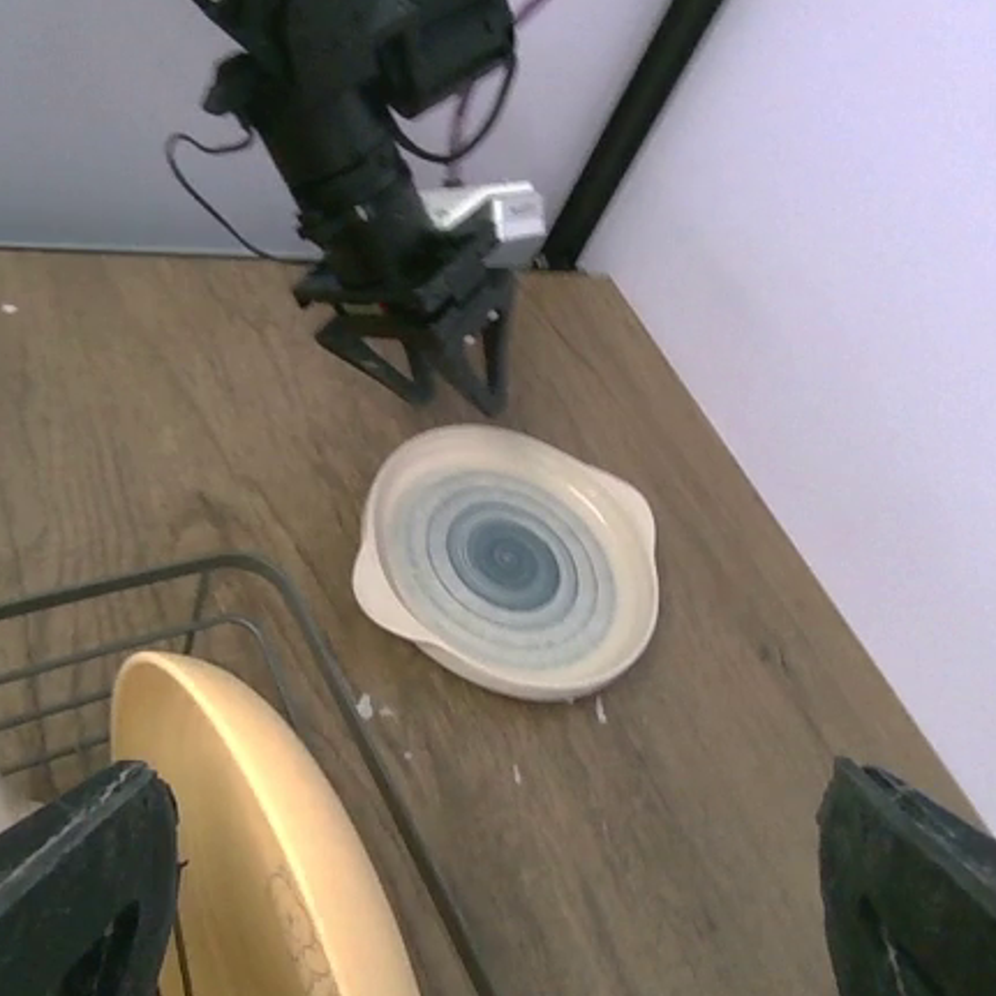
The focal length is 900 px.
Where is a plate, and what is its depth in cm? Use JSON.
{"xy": [507, 551], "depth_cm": 54.8}
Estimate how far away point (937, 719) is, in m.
0.597
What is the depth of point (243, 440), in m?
0.536
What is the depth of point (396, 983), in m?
0.204
